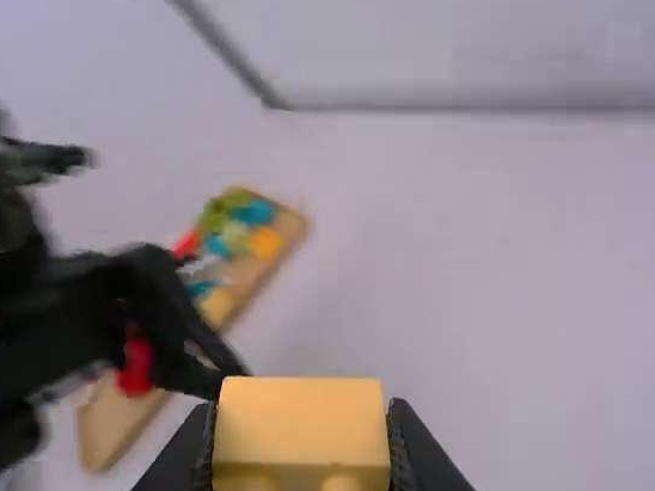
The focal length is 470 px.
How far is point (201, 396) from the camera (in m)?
0.20
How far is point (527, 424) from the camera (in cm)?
26.1
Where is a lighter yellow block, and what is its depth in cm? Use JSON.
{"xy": [300, 442], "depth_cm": 8.2}
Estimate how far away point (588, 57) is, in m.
0.35
